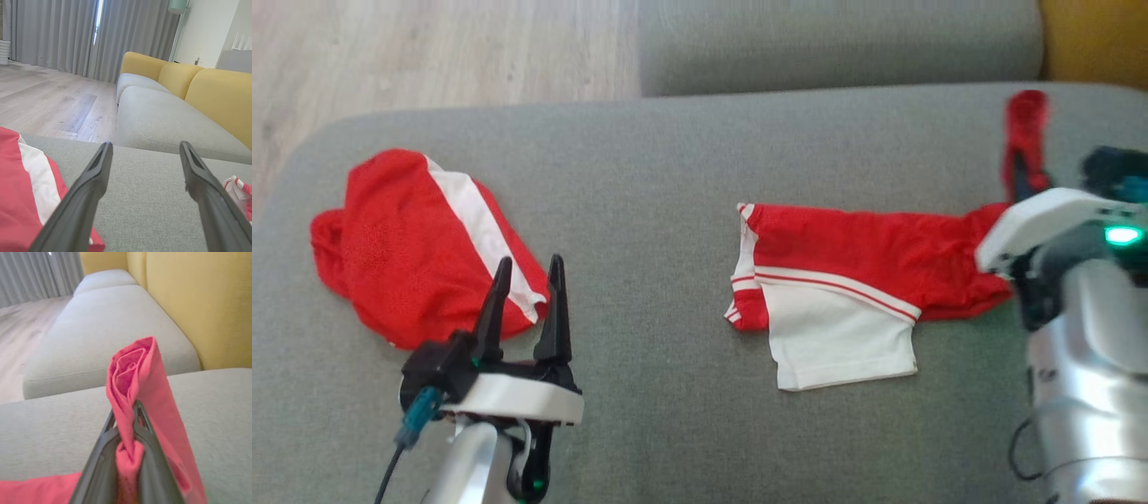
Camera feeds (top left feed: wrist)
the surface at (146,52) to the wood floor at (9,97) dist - 2.63 m
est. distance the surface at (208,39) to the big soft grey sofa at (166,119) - 1.83 m
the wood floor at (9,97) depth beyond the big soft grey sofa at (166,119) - 0.87 m
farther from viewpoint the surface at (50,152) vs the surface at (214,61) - The surface at (214,61)
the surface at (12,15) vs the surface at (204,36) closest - The surface at (204,36)
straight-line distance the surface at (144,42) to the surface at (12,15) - 2.33 m
